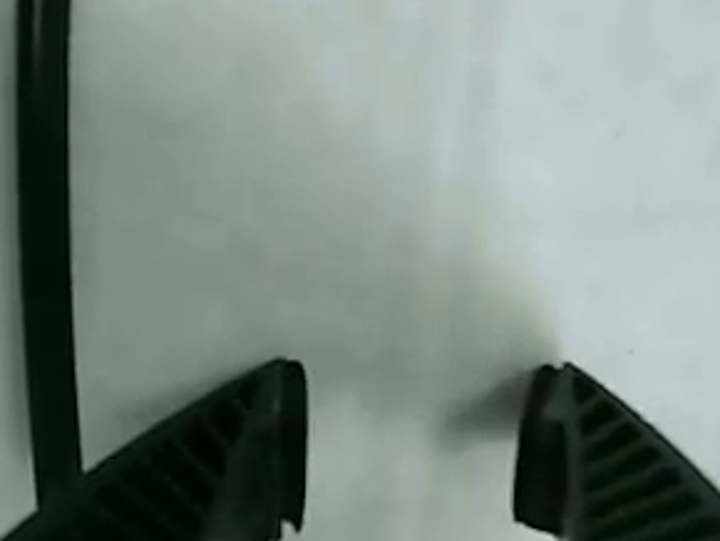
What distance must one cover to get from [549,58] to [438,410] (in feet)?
0.134

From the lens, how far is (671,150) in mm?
116

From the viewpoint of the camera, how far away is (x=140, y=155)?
11.2 cm

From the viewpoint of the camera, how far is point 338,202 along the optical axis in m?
0.115

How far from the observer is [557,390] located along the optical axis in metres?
0.118

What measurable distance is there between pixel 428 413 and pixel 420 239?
21mm

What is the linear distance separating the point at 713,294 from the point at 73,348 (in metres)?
0.069

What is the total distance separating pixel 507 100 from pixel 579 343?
29 millimetres

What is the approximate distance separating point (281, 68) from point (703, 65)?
0.140 feet

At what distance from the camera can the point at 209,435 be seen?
111mm

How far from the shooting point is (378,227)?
0.117m

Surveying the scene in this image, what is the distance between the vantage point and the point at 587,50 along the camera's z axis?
0.112m

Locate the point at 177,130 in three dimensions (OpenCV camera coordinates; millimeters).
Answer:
(-18, -14, 111)

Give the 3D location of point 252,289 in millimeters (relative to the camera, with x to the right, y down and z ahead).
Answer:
(-11, 2, 118)

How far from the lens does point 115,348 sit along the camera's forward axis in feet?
0.391

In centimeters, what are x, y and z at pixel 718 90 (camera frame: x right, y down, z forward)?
(3.7, -1.8, 11.4)

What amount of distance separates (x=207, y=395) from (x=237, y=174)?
0.023 m

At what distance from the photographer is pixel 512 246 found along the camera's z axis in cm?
11.9
